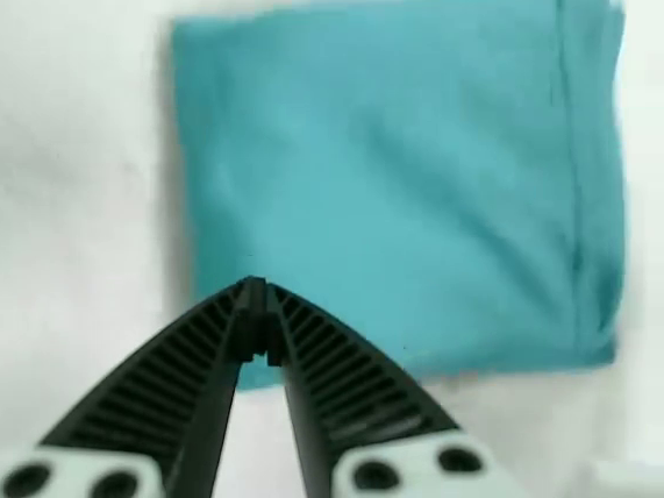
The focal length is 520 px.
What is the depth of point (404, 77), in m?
0.215
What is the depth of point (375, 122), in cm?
21.3
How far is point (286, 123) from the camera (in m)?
0.210
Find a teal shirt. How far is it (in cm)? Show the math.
Location: (397, 172)
Edges: (184, 192), (621, 166)
Size in the image = √((621 - 184)² + (192 - 166)²) = 438 px
True size ≈ 18.7 cm
Distance = focal length · true size / size in the image = 520 · 18.7 / 438 = 22.2 cm
